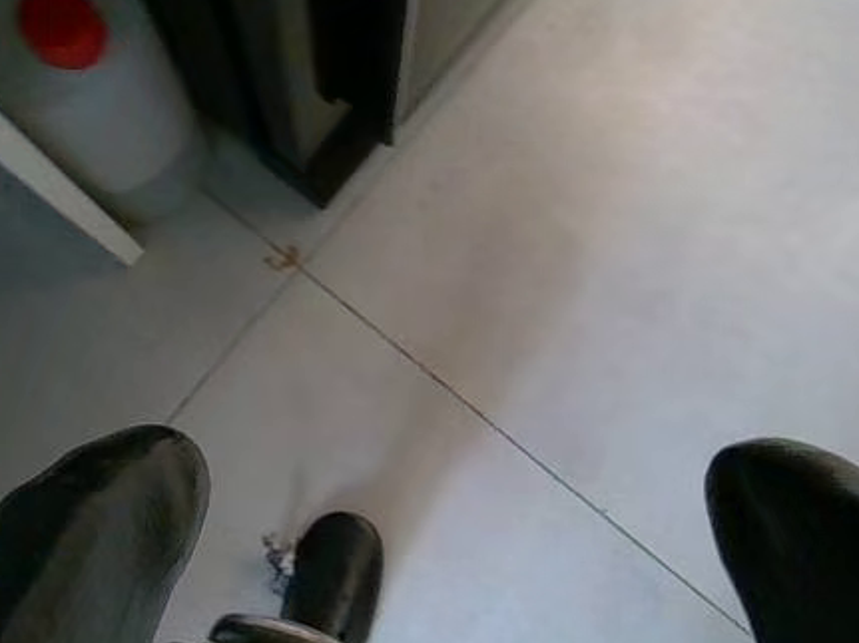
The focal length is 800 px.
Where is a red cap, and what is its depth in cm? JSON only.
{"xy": [74, 56], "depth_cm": 43.3}
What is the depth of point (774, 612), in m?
0.088
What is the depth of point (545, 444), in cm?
66.0
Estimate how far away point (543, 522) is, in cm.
65.5
